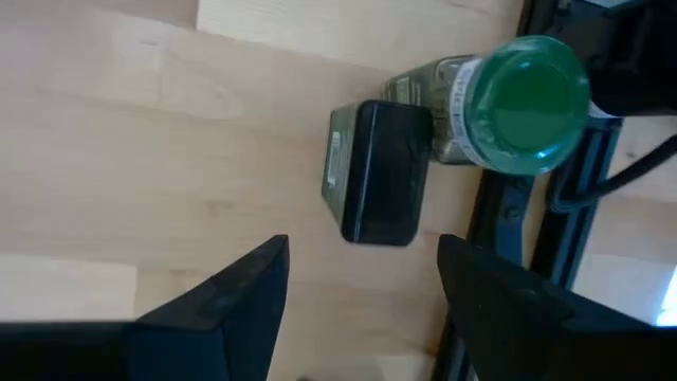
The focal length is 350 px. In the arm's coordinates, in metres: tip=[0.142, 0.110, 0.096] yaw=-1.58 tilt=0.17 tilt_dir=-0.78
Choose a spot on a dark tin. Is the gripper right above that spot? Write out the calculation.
Dark tin: at (380, 171)
Where the gripper would land: (354, 217)
Offset right in the image: about 0.010 m
Offset up in the image: about 0.019 m
Image right, in the arm's axes = (cos(yaw), sin(yaw)) = (cos(-1.58), sin(-1.58)) = (-0.009, -1.000)
Image up, in the arm's axes = (-sin(yaw), cos(yaw)) = (1.000, -0.009)
Move = offset right * image right + offset up * image up = 0.010 * (-0.009, -1.000) + 0.019 * (1.000, -0.009) = (0.019, -0.010) m
Goal = tip + move = (0.142, 0.110) + (0.019, -0.010) = (0.161, 0.100) m
Length of the move = sqrt(0.019^2 + (-0.010)^2) = 0.021 m
Lined up (within 0.02 m)? 0.021 >= 0.02, so no
